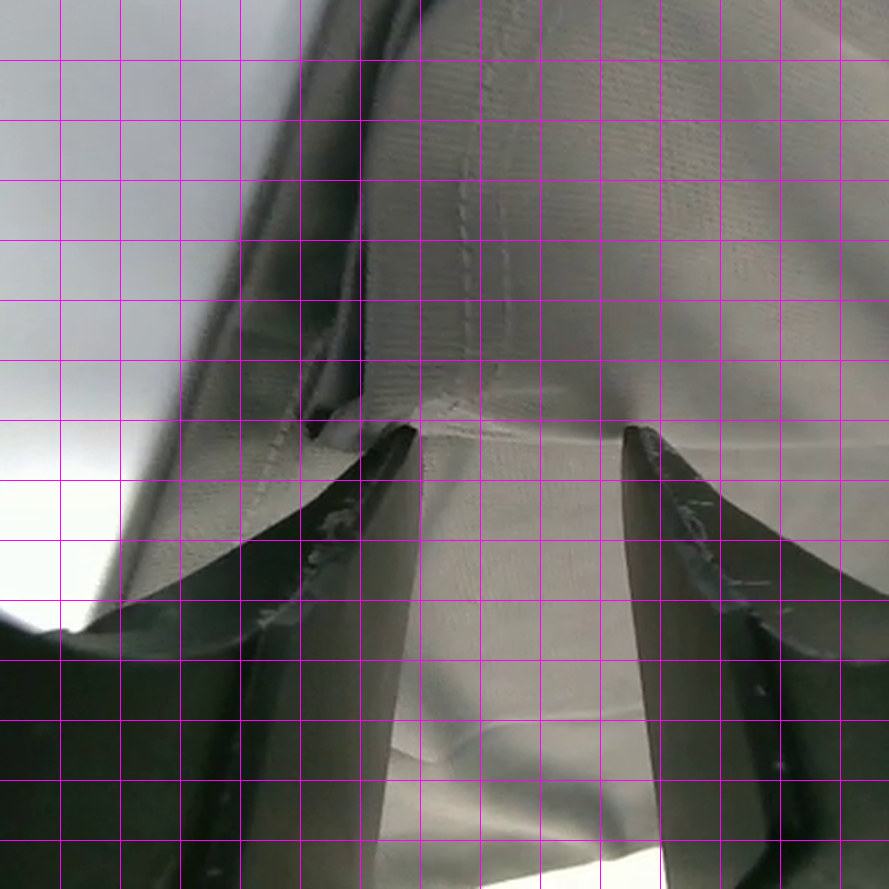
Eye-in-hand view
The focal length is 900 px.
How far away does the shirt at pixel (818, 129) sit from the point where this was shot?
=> About 5.8 in from the camera.
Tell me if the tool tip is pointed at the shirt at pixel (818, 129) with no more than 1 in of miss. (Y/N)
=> N.
